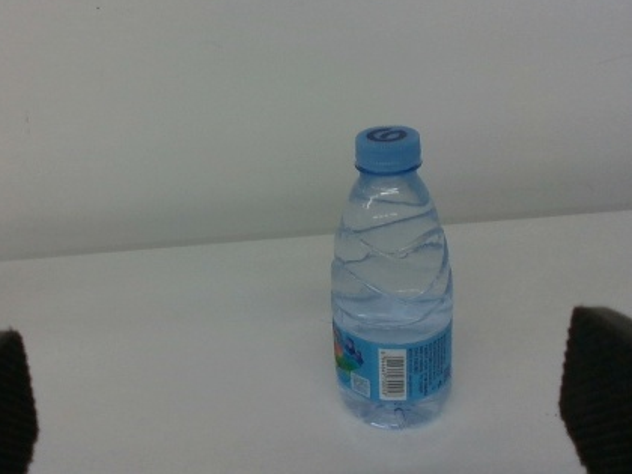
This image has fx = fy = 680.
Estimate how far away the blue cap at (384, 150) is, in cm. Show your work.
Actual size ≈ 2.9 cm
Edges: (355, 150), (419, 150)
Size in pixels = 419 − 355 = 64 px
Distance = focal length × actual size ÷ size in pixels = 680 × 2.9 ÷ 64 = 30.8 cm
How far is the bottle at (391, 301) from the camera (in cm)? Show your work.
Actual size ≈ 16.1 cm
Edges: (391, 127), (391, 428)
Size in pixels = 428 − 127 = 301 px
Distance = focal length × actual size ÷ size in pixels = 680 × 16.1 ÷ 301 = 36.4 cm
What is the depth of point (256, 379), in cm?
42.5
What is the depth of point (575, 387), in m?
0.11
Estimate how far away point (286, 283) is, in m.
0.53
